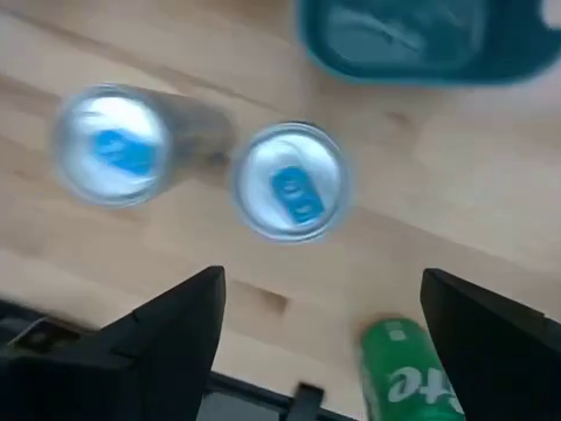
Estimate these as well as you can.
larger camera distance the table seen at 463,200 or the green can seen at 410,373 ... the table
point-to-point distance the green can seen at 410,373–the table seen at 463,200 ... 14 cm
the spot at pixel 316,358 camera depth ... 33 cm
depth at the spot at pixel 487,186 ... 28 cm
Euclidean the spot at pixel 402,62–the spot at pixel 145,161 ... 20 cm
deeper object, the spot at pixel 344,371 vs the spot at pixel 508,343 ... the spot at pixel 344,371
